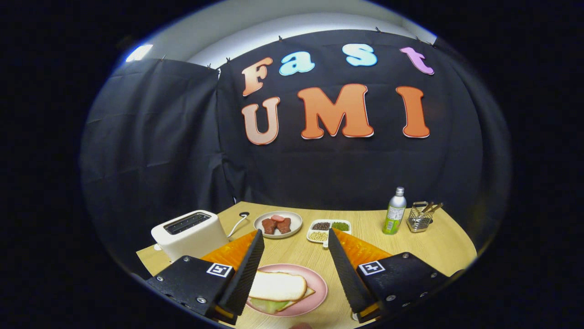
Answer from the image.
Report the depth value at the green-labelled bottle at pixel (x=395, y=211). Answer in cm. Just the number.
40.4
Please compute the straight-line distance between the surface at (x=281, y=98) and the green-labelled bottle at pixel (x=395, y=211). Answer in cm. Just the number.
89.1
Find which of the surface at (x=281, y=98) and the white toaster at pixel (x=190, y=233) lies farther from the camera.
surface at (x=281, y=98)
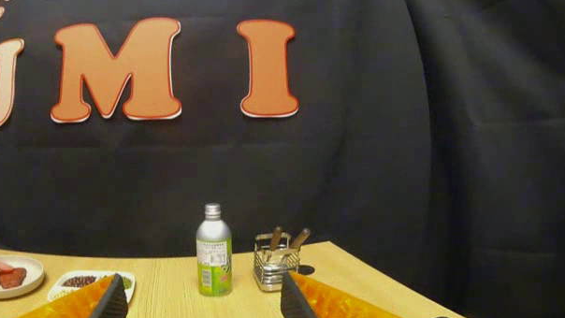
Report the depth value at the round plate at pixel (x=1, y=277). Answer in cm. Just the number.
37.1
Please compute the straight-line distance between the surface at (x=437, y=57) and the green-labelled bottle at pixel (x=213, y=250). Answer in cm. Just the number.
96.6
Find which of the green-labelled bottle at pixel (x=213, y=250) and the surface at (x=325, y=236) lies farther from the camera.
surface at (x=325, y=236)
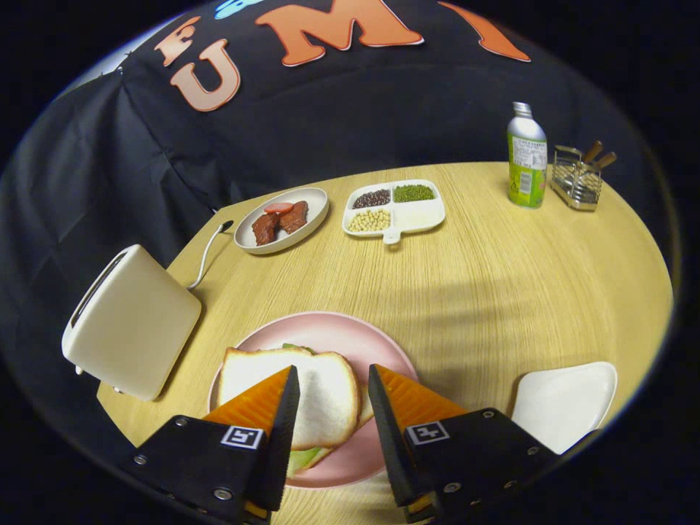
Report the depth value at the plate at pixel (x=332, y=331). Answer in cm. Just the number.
23.2
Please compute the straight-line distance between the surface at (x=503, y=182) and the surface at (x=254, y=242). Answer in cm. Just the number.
52.4
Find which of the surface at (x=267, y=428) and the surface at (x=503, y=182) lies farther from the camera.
surface at (x=503, y=182)
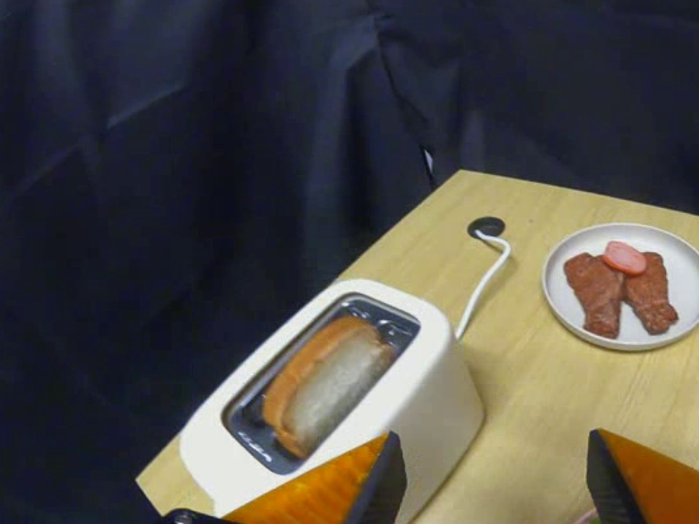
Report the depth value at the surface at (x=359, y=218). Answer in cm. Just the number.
108.1
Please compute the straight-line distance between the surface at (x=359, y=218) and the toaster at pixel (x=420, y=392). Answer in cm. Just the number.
85.5
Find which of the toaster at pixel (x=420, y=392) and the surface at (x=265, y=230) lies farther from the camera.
surface at (x=265, y=230)
